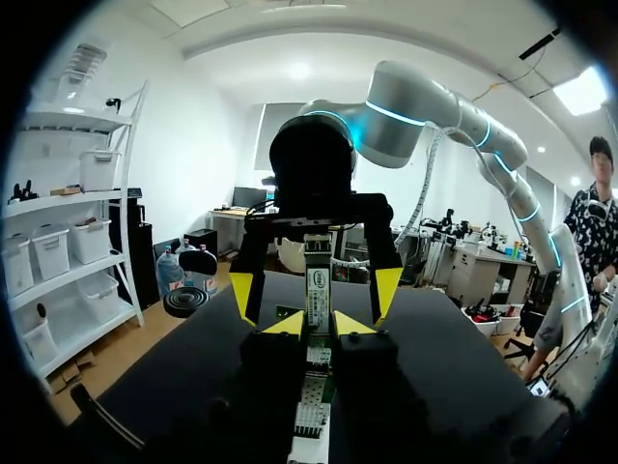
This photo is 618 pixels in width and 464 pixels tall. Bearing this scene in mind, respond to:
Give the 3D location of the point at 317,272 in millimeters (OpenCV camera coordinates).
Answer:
(-1, 19, 107)

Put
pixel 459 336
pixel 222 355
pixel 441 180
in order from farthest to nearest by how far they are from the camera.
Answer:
pixel 441 180
pixel 459 336
pixel 222 355

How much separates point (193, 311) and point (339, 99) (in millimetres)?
3150

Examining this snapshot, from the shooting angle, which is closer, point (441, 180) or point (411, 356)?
point (411, 356)

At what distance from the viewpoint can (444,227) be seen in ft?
6.811

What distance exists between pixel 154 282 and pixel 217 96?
8.128ft

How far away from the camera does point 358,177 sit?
9.391 feet

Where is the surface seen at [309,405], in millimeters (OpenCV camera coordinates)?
(-7, 130, 116)

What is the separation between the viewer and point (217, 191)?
8.754ft

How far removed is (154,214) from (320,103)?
2156 mm

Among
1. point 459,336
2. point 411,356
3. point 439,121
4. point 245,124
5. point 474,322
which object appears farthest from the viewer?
point 245,124

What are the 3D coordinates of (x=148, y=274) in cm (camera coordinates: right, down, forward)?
(-145.3, 32.2, 126.3)

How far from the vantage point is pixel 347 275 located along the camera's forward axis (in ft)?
7.713

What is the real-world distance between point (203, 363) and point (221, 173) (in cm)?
297.7

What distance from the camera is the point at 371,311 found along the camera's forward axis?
1.564ft

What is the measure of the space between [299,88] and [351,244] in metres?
2.374

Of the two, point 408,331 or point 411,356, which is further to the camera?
point 408,331

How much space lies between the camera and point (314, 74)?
199.8 cm

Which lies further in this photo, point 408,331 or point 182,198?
point 182,198

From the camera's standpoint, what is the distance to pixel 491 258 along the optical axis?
139.8cm

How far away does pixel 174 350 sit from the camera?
23.7 cm

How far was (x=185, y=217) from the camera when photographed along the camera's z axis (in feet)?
6.888

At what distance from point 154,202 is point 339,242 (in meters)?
2.221
